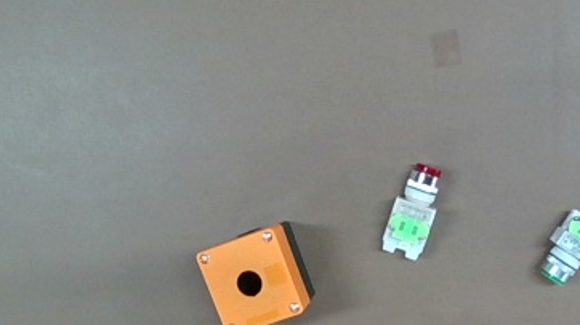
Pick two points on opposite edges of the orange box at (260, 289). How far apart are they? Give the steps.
Actual size ≈ 7.8 cm
Edge pixels: (240, 235), (273, 322)
Apparent size = √((273 − 240)² + (322 − 235)²) = 93 px
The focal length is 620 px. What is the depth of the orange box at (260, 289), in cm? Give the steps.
Depth = focal length × actual size ÷ apparent size = 620 × 7.8 ÷ 93 = 52.0 cm
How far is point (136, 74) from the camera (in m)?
0.559
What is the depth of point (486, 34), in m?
0.537
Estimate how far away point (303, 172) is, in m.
0.565
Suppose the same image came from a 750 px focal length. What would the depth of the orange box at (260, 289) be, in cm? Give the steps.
Depth = focal length × actual size ÷ apparent size = 750 × 7.8 ÷ 93 = 62.9 cm
